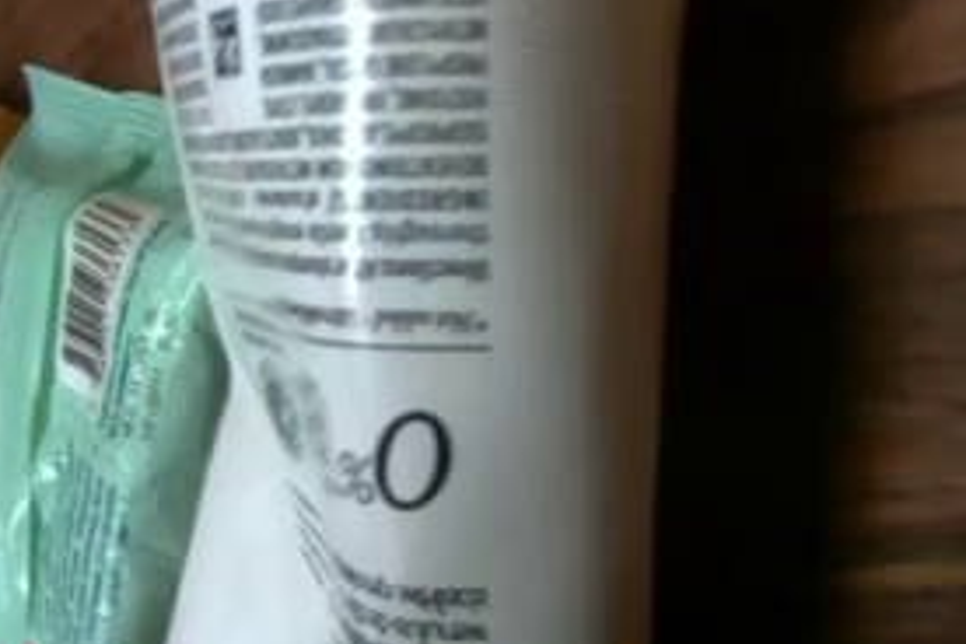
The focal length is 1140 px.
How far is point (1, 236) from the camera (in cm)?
16.6
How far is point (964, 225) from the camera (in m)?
0.08
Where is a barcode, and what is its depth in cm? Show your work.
Position in the image: (110, 222)
Endpoints: (66, 381), (116, 199)
Span in pixels = sqrt((116 - 66)^2 + (381 - 199)^2) = 189 px
Actual span: about 2.6 cm
Distance = focal length * actual span / span in pixels = 1140 * 2.6 / 189 = 15.7 cm
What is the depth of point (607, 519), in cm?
7.7
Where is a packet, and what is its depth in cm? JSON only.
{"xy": [85, 376], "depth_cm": 15.1}
